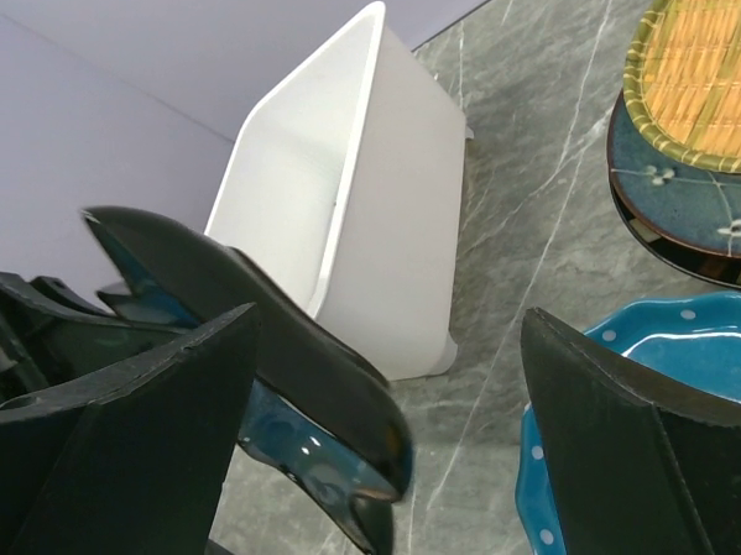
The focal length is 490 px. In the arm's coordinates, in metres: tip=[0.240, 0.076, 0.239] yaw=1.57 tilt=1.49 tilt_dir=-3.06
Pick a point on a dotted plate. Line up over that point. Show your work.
Dotted plate: at (668, 333)
Spot straight below the gripper: (685, 441)
Gap right in the image ~ 0.019 m, after correcting for the viewing angle (in raw pixels, the point is left of the landing spot)
Gap up in the image ~ 0.052 m
Image right, in the arm's axes = (cos(yaw), sin(yaw)) = (cos(1.57), sin(1.57)) = (0.001, 1.000)
Image up, in the arm's axes = (-sin(yaw), cos(yaw)) = (-1.000, 0.001)
Move = gap right * image right + gap up * image up = 0.019 * (0.001, 1.000) + 0.052 * (-1.000, 0.001) = (-0.052, 0.019) m
Target = tip + move = (0.240, 0.076) + (-0.052, 0.019) = (0.188, 0.095) m
Length of the move = sqrt((-0.052)**2 + 0.019**2) = 0.055 m
Lined up to begin with (within 0.02 m)? 0.055 >= 0.02, so no
